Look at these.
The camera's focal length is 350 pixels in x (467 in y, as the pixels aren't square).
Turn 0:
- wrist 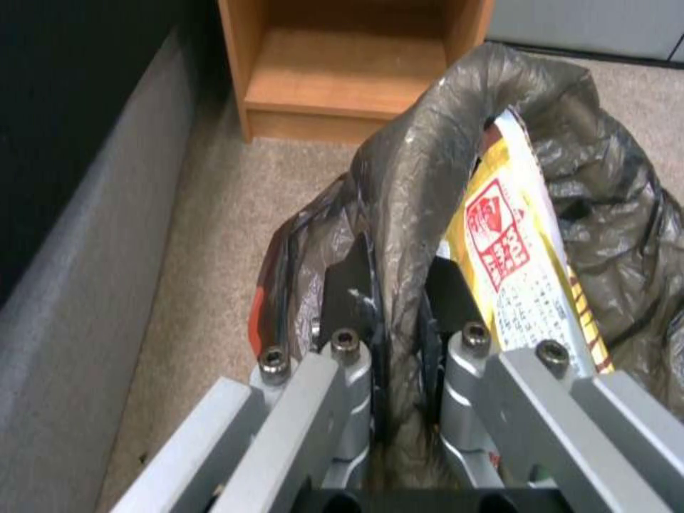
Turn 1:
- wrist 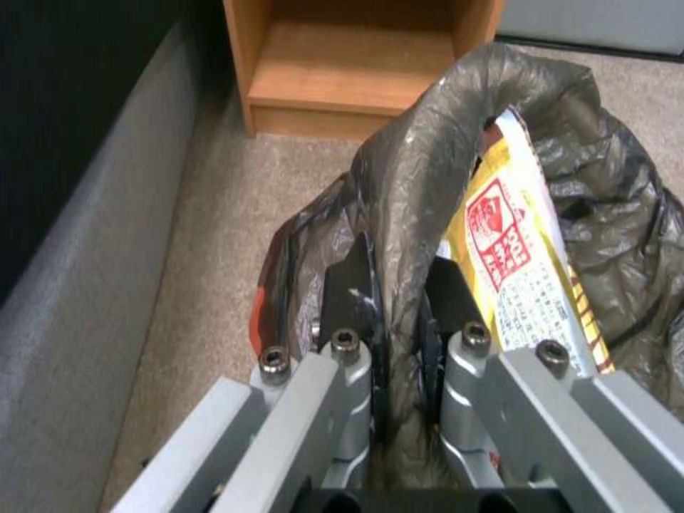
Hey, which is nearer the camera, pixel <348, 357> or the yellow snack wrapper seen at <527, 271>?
pixel <348, 357>
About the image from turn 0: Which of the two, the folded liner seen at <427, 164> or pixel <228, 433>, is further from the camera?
the folded liner seen at <427, 164>
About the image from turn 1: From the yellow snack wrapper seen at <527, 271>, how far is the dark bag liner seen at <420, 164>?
~6.8 cm
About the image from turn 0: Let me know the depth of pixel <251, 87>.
~61.2 cm
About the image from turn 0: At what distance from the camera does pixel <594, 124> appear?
~18.1 cm
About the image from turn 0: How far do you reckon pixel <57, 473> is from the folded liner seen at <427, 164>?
~38.5 cm
